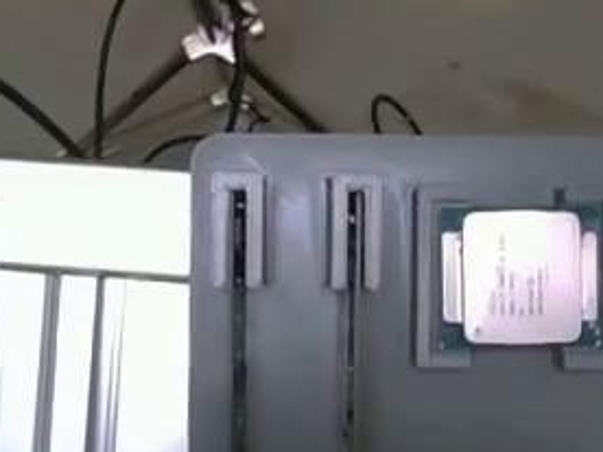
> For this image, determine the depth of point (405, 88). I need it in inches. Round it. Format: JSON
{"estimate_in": 46}
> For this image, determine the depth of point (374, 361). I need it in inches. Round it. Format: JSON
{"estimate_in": 11}
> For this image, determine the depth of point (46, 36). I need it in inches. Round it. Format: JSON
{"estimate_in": 45}
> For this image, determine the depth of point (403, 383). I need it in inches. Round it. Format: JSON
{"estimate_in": 11}
